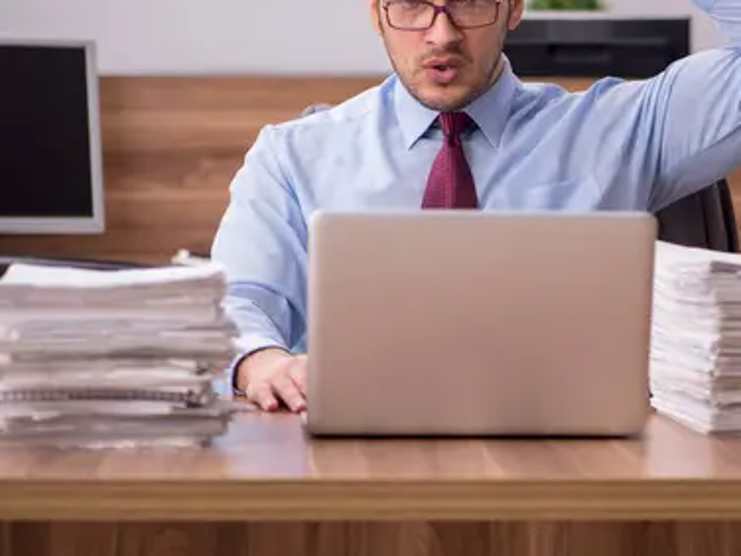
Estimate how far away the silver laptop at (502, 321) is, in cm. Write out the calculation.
Edges: (307, 317), (651, 317)
Real size ≈ 28.0 cm
Apparent size = 651 − 307 = 344 px
Focal length ≈ 2940 px
Distance from the camera = focal length × real size / apparent size = 2940 × 28.0 / 344 = 239.3 cm
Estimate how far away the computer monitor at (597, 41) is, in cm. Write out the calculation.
Edges: (505, 44), (690, 46)
Real size ≈ 25.8 cm
Apparent size = √((690 − 505)² + (46 − 44)²) = 185 px
Distance from the camera = focal length × real size / apparent size = 2940 × 25.8 / 185 = 410.0 cm
